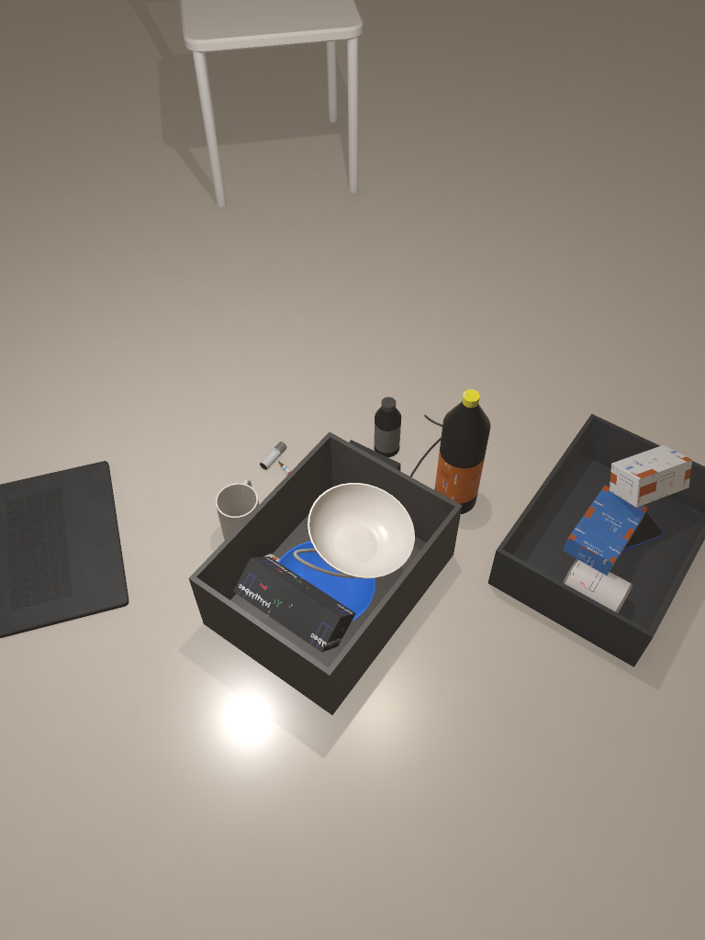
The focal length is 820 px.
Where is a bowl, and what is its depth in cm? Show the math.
Pixel: (361, 531)
Endpoints: (308, 530), (413, 530)
Size in the image = 413 - 308 = 105 px
Actual size: about 18.9 cm
Distance from the camera = focal length * actual size / size in the image = 820 * 18.9 / 105 = 147.6 cm
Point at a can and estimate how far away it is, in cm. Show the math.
Pixel: (598, 585)
Endpoints: (570, 568), (625, 598)
Size in the image = sqrt((625 - 570)^2 + (598 - 568)^2) = 63 px
Actual size: about 11.0 cm
Distance from the camera = focal length * actual size / size in the image = 820 * 11.0 / 63 = 143.2 cm
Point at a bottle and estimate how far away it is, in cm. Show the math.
Pixel: (463, 451)
Endpoints: (440, 446), (485, 455)
Size in the image = sqrt((485 - 440)^2 + (455 - 446)^2) = 46 px
Actual size: about 8.6 cm
Distance from the camera = focal length * actual size / size in the image = 820 * 8.6 / 46 = 153.3 cm
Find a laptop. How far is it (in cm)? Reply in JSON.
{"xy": [59, 549], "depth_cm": 162.1}
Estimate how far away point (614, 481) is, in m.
1.57
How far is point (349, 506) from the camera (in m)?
1.52
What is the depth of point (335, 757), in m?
1.38
